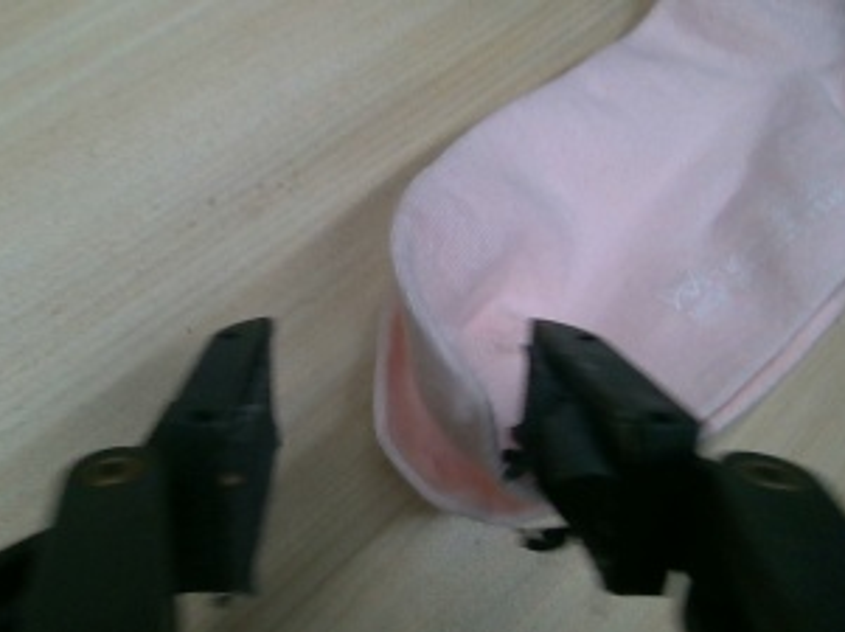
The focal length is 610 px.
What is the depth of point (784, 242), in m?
0.12
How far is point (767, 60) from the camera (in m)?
0.15
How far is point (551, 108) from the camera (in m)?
0.13
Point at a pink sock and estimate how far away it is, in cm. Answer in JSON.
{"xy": [672, 206], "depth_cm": 13.3}
